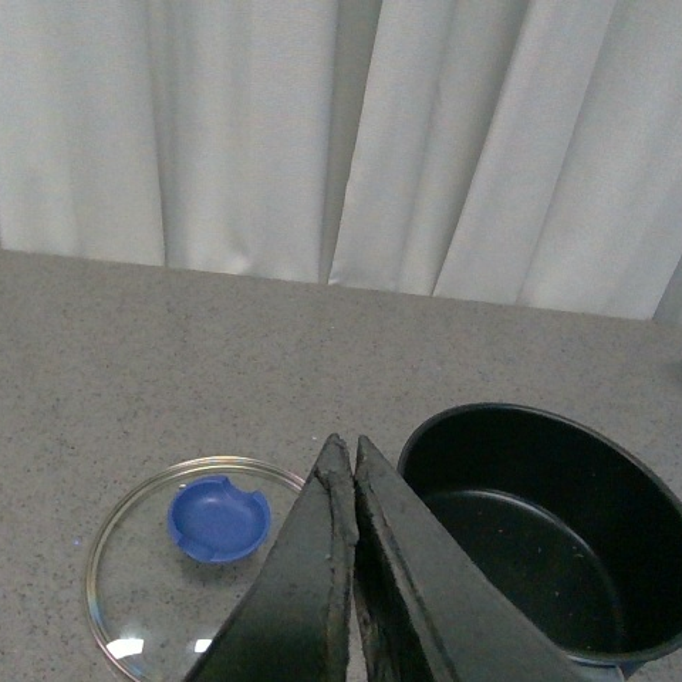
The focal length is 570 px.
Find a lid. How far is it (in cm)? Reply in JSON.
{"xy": [161, 604], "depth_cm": 33.9}
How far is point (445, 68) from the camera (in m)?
0.532
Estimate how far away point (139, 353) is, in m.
0.540
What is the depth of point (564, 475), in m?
0.385
